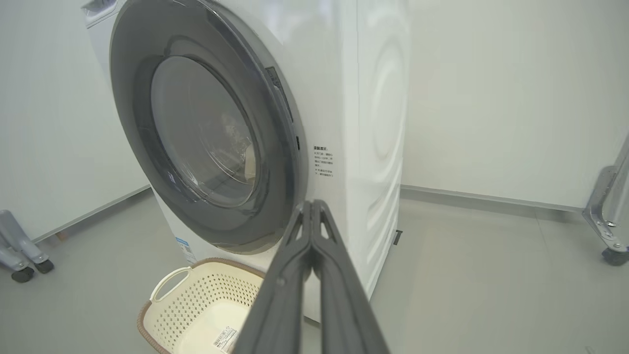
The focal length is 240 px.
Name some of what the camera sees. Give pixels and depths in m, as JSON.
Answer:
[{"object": "pale skirting strip", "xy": [491, 200], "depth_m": 0.906}, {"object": "plain white wall", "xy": [491, 98], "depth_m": 0.751}]

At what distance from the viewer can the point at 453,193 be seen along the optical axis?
93.6 centimetres

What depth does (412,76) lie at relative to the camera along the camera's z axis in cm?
82.3

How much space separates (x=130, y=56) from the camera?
0.423m

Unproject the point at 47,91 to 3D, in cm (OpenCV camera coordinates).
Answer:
(-103.8, -32.7, 89.8)

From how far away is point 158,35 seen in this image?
1.222 feet

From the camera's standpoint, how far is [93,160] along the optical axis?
3.591 feet

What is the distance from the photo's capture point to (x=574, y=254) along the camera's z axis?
68.5 cm

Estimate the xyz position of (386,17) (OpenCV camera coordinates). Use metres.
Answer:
(0.113, -0.241, 0.368)

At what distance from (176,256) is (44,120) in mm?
764

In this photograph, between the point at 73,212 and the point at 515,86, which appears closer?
the point at 515,86

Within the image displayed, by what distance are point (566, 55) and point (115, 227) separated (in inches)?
69.20

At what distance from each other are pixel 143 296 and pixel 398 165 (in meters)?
0.835

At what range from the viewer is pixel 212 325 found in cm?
60.3

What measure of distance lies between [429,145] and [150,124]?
2.856 feet

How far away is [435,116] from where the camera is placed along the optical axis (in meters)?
0.846

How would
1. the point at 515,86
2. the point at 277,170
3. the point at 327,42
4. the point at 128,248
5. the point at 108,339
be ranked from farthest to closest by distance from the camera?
the point at 128,248
the point at 515,86
the point at 108,339
the point at 277,170
the point at 327,42

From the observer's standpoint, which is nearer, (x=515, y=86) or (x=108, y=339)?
(x=108, y=339)
